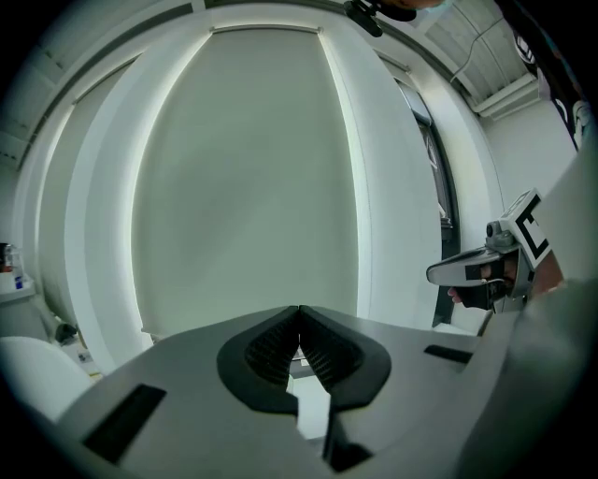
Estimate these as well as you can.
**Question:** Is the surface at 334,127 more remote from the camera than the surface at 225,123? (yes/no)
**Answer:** Yes.

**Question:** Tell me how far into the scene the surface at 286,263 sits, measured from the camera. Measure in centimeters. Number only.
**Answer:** 41.0

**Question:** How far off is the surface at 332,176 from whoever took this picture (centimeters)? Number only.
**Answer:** 43.6

